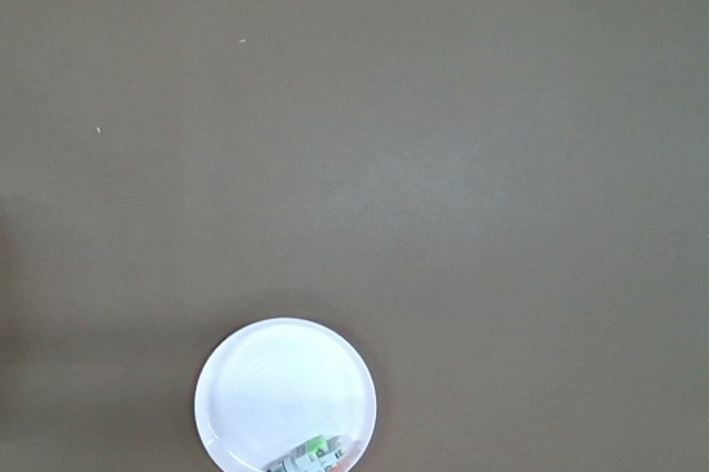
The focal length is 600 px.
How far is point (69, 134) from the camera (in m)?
0.590
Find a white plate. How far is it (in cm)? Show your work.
Location: (286, 382)
Opposite edges: (195, 406), (375, 406)
Size in pixels = 375 - 195 = 180 px
Actual size ~ 18.3 cm
Distance = focal length * actual size / size in pixels = 600 * 18.3 / 180 = 61.0 cm
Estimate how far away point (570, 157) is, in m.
0.591
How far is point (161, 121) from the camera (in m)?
0.589
